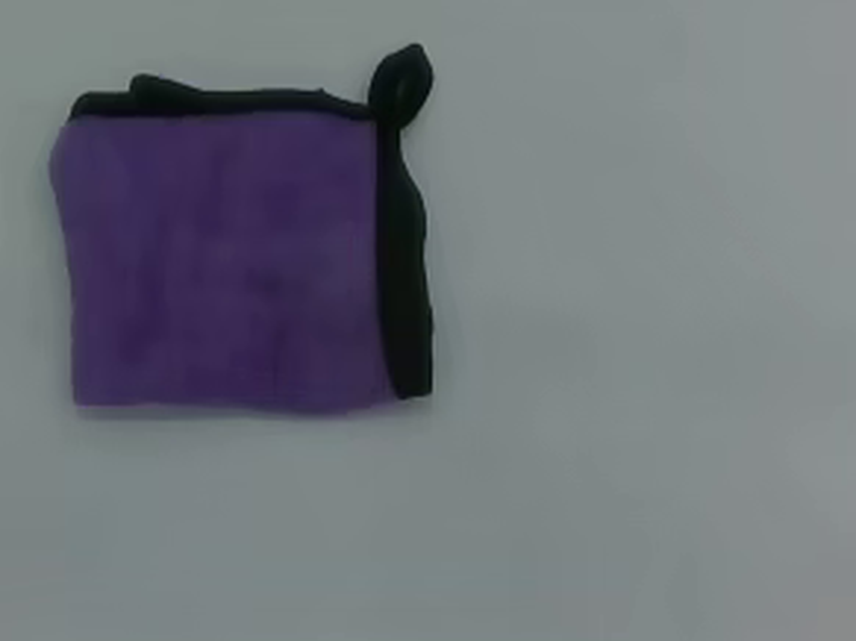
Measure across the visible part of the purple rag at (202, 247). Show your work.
True span: about 11.4 cm
Edge pixels: (69, 262), (420, 225)
Span in the image = sqrt((420 - 69)^2 + (262 - 225)^2) = 353 px
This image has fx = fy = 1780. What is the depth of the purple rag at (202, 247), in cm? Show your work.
Depth = focal length * true span / span in the image = 1780 * 11.4 / 353 = 57.5 cm
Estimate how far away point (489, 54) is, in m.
0.623
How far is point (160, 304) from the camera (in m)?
0.562
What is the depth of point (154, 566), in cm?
52.2
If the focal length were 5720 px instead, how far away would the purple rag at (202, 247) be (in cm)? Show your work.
Depth = focal length * true span / span in the image = 5720 * 11.4 / 353 = 184.7 cm
